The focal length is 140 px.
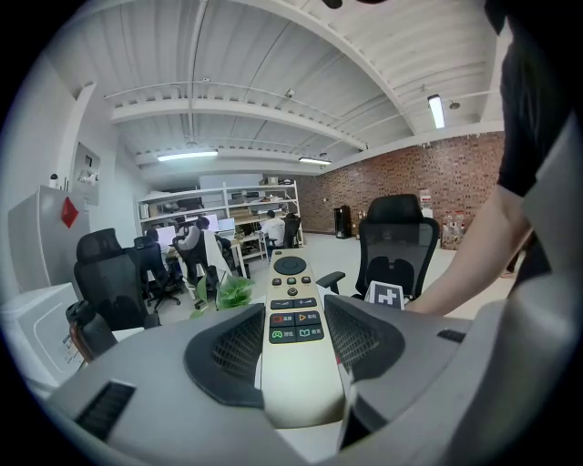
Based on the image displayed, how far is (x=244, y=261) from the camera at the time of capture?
3.27 m

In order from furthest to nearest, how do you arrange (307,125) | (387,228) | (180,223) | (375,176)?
(375,176)
(307,125)
(180,223)
(387,228)

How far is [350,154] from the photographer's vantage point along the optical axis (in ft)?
14.08

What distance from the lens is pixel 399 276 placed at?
0.72 meters

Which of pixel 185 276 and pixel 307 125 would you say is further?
pixel 307 125

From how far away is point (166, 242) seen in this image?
6.099 ft

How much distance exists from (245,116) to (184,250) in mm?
2071

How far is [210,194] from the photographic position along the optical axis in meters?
2.96

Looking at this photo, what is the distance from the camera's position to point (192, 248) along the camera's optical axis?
1.24 m

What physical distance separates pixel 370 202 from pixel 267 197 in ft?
10.47

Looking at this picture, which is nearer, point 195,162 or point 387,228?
point 387,228

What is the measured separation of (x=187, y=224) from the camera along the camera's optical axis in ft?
4.26

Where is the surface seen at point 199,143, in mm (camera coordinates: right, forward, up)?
(-2017, 2287, 1876)

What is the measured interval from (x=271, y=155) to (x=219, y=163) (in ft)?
4.57

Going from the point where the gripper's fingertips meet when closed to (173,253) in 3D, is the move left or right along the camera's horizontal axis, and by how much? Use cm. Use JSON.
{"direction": "left", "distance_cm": 195.1}

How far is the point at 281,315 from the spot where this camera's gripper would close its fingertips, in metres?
0.03

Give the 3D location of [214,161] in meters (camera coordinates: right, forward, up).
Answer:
(-2.020, 3.000, 1.779)

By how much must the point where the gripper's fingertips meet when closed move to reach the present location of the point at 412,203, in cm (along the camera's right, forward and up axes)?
(67.2, 52.9, 21.3)

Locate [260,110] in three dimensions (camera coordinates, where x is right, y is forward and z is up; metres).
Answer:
(-0.516, 1.717, 1.900)

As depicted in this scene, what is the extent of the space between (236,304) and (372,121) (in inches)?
150.81

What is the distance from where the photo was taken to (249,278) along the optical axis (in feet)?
7.64

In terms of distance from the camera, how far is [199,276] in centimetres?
138.9

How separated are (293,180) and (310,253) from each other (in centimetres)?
212.3

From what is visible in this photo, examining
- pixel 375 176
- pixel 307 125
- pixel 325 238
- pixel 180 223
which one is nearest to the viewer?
pixel 180 223

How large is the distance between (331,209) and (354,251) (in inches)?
93.89

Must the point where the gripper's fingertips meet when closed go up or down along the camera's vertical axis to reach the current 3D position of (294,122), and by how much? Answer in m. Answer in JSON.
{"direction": "up", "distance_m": 2.016}
